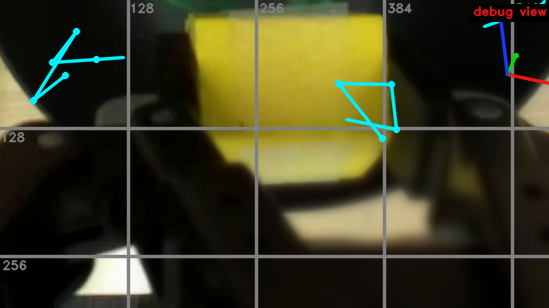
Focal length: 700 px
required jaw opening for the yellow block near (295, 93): 4.1 centimeters
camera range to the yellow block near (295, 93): 14.9 centimeters
